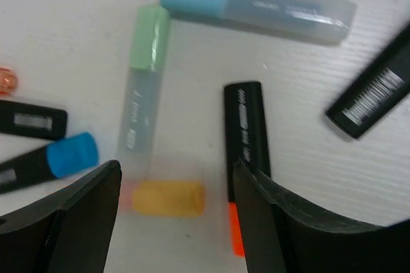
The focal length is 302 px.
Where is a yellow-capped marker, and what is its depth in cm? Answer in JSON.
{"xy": [167, 198], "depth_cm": 19.1}
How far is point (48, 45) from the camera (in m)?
0.237
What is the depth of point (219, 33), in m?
0.199
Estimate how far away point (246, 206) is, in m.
0.118
